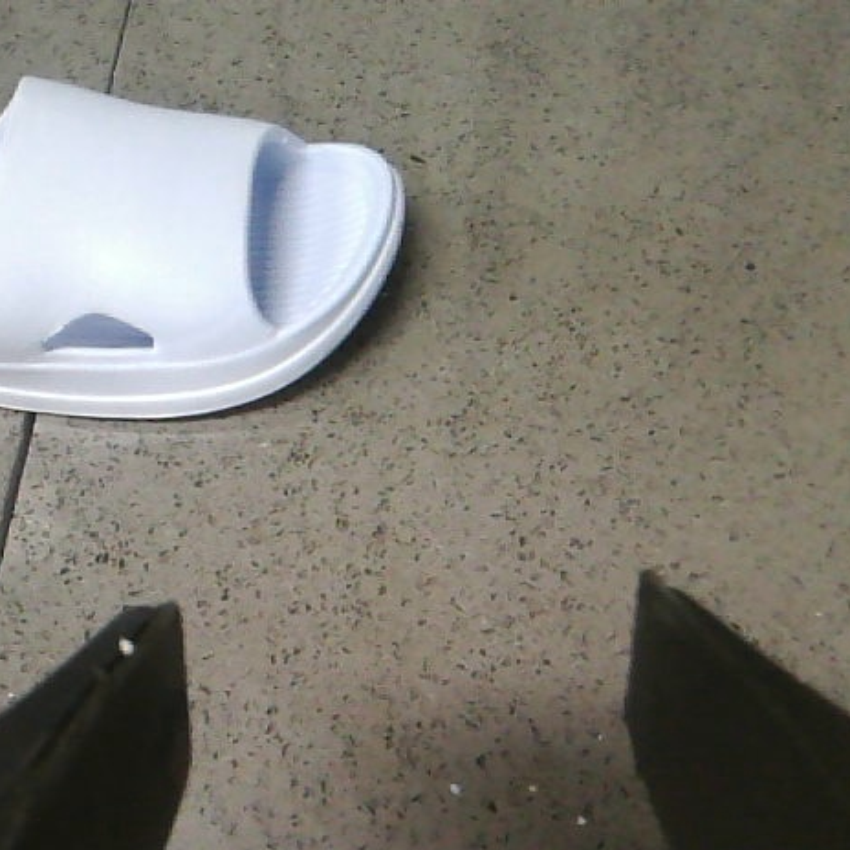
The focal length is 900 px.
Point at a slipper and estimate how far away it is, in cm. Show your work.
Location: (112, 257)
Endpoints: (79, 414), (114, 97)
Apparent size = √((114 - 79)² + (414 - 97)²) = 319 px
True size ≈ 9.9 cm
Depth = focal length · true size / apparent size = 900 · 9.9 / 319 = 27.9 cm
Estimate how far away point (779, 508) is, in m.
0.27
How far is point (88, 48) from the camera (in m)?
0.38
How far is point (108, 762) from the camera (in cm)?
9.0
